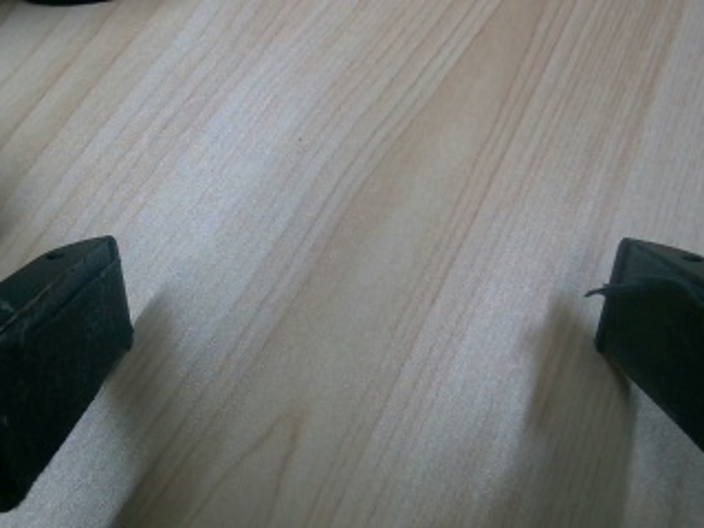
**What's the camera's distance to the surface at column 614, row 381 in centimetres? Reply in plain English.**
Maybe 9.5 centimetres.

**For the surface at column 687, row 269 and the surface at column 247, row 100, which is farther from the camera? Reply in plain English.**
The surface at column 247, row 100.

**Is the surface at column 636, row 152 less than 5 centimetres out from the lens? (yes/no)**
no

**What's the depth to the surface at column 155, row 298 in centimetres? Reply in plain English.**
It's 9.6 centimetres away.

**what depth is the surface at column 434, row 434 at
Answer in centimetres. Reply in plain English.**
8.9 centimetres from the camera.

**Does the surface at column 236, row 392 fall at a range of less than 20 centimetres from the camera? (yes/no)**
yes

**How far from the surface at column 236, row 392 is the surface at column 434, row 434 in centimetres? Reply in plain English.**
It's about 3.8 centimetres.

